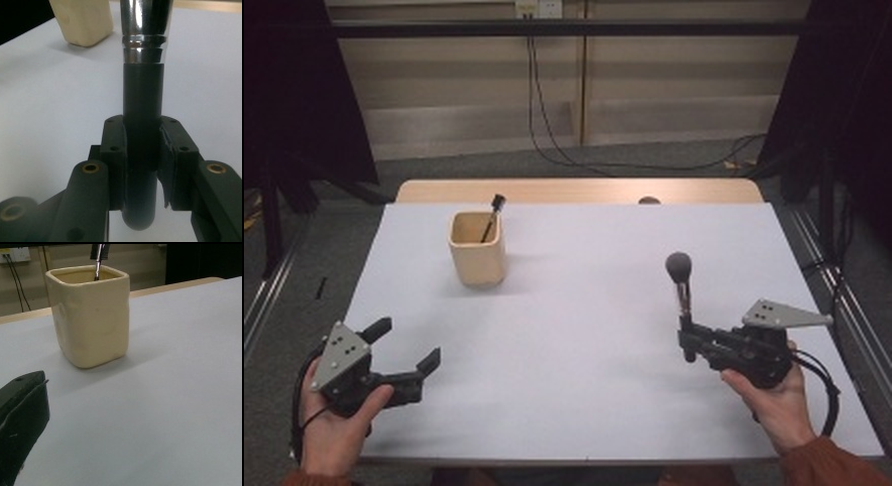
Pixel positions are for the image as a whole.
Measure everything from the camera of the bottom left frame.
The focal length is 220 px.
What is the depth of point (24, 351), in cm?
32.2
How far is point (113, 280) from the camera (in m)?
0.234
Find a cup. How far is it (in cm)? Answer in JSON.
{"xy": [88, 315], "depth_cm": 23.8}
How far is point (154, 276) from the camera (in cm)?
188.1
